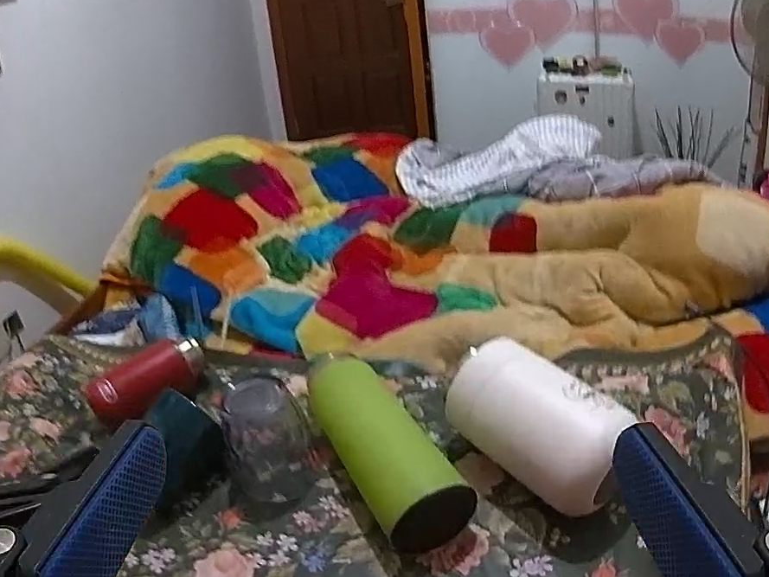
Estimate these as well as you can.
[request] Assuming x increases rightward, does the white flask have a larger x-coordinate than the image's centre pixel?
[reply] yes
[request] If you ran np.flipud on the photo, which side would the white flask appear on, right or left?
[reply] right
